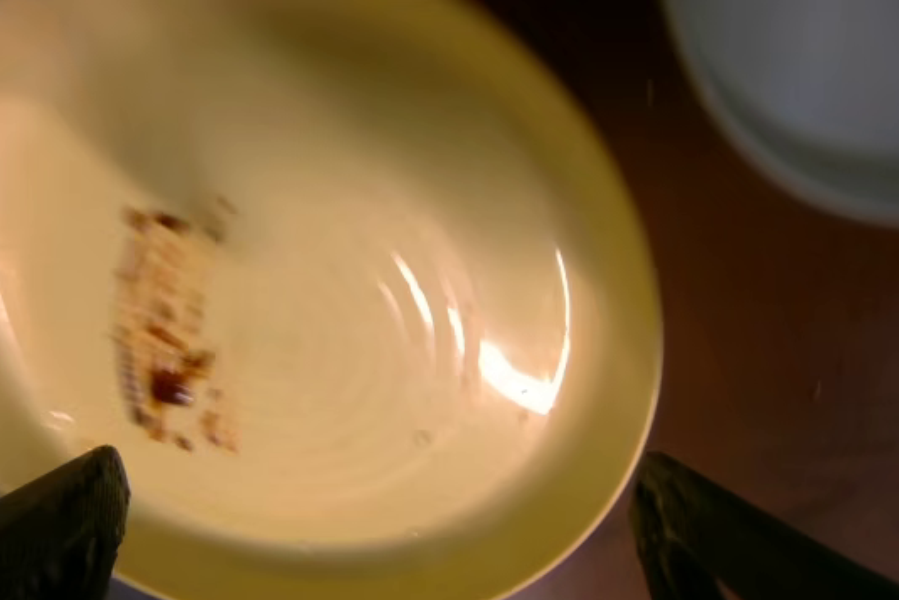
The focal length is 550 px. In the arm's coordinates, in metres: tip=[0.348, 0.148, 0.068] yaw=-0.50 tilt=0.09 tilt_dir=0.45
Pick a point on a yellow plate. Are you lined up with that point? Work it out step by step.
Yellow plate: at (310, 302)
Going straight down, the gripper lands at: (361, 358)
Offset right in the picture ≈ -0.014 m
Offset up in the picture ≈ 0.017 m
Picture right, in the arm's axes = (cos(yaw), sin(yaw)) = (cos(-0.50), sin(-0.50)) = (0.878, -0.479)
Picture up, in the arm's axes = (-sin(yaw), cos(yaw)) = (0.479, 0.878)
Move = offset right × picture right + offset up × picture up = -0.014 × (0.878, -0.479) + 0.017 × (0.479, 0.878) = (-0.004, 0.022) m
New position = tip + move = (0.348, 0.148) + (-0.004, 0.022) = (0.344, 0.170) m
Distance to move = √((-0.004)² + 0.022²) = 0.022 m
Lined up (within 0.02 m)? 0.022 ≥ 0.02, so no
